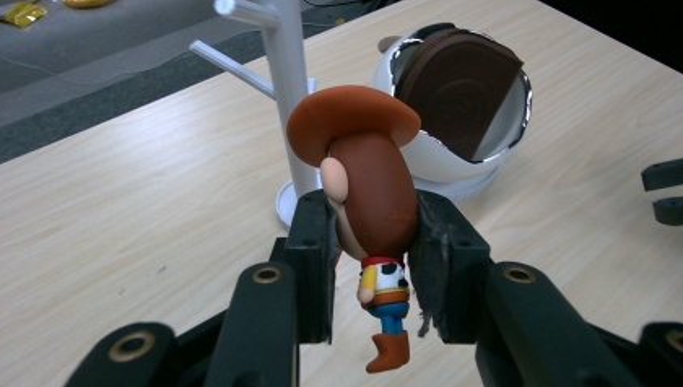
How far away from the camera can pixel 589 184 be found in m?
0.337

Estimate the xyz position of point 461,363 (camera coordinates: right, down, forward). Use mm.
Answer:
(86, 123, 252)

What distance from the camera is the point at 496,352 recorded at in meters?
0.070

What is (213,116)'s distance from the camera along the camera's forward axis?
392 mm

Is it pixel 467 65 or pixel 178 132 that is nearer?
pixel 467 65

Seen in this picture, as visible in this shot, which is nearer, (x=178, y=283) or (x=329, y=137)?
(x=329, y=137)

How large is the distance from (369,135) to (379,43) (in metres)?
0.421

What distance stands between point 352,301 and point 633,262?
0.785 ft

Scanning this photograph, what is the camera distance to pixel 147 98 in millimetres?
1435

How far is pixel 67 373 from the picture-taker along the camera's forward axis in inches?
9.99

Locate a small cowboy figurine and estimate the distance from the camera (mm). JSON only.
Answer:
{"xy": [371, 194], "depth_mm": 90}

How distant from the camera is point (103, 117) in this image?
137.0cm

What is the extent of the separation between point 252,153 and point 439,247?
0.310 meters

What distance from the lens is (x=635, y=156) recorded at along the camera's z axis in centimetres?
35.6

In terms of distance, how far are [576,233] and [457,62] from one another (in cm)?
18.8

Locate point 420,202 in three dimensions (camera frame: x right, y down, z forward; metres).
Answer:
(0.022, 0.002, 0.098)

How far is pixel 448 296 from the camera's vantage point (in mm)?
76

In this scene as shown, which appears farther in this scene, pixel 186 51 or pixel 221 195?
pixel 186 51
